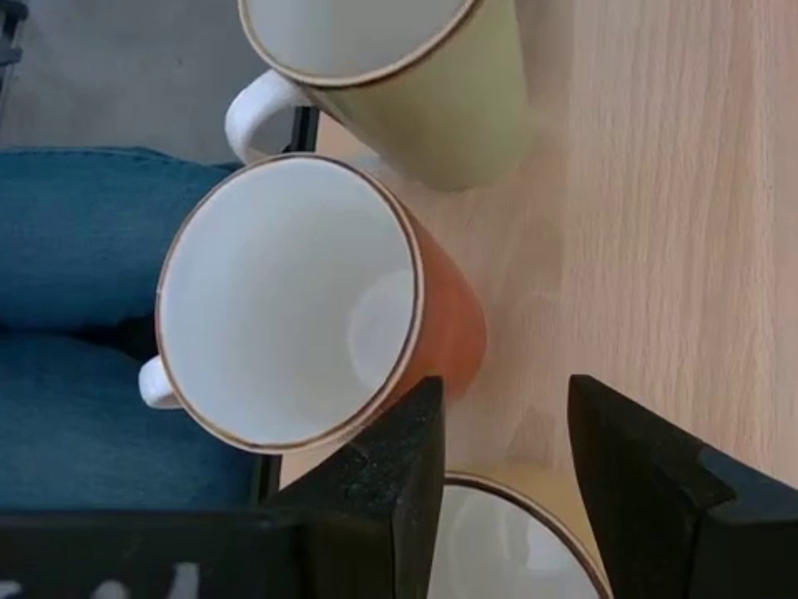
Question: A lid slides in horizontally and hides the yellow-dotted mug at [408, 65] only after hiding the handle at [271, 94]. From which side of the image does it enter: left or right?
Answer: left

Question: Is it wrong to say the handle at [271, 94] isn't to the left of the yellow-dotted mug at [408, 65]?
Answer: yes

